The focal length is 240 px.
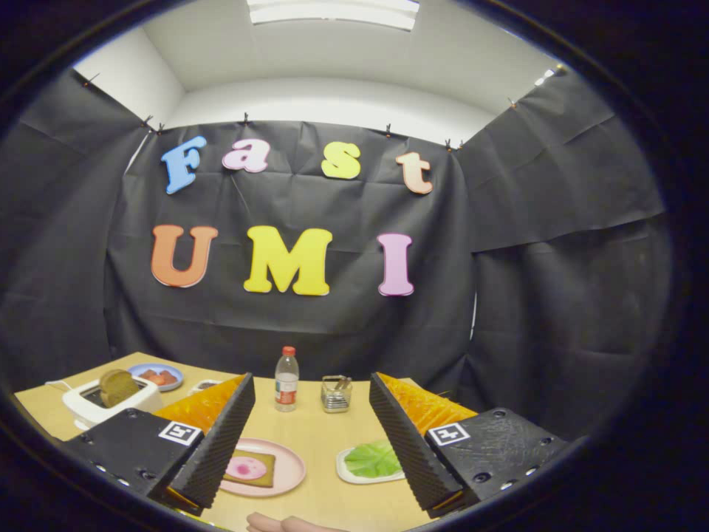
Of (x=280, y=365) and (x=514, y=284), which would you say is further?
(x=514, y=284)

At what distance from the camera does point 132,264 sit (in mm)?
712

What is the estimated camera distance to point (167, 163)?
33.12 inches

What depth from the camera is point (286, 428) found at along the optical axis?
445 mm

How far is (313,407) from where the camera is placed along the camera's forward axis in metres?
0.584

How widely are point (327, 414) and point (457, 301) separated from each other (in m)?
0.811

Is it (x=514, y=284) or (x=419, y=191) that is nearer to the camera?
(x=514, y=284)

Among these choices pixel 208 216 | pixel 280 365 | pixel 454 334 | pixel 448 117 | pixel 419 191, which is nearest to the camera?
pixel 280 365

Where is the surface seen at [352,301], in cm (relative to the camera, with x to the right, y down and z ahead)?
(-0.6, 17.0, 100.1)

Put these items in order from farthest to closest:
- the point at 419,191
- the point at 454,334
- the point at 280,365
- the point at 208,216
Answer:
the point at 419,191, the point at 454,334, the point at 208,216, the point at 280,365

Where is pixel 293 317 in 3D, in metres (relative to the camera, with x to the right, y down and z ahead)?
(-0.246, 0.242, 0.931)

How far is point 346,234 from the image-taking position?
1039 millimetres

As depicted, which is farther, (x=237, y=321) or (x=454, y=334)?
(x=454, y=334)

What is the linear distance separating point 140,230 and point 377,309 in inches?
46.77

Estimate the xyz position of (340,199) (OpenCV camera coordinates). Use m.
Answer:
(-0.056, -0.346, 1.049)

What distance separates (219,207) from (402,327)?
40.91 inches

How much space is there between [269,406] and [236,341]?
0.400 m

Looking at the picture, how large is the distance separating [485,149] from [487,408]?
148.0 cm

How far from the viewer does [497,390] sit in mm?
761

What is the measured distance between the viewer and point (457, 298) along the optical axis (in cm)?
106.1

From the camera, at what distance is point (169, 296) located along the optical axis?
77.2 centimetres

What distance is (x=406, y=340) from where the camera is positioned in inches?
40.73

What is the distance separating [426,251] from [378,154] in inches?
24.83
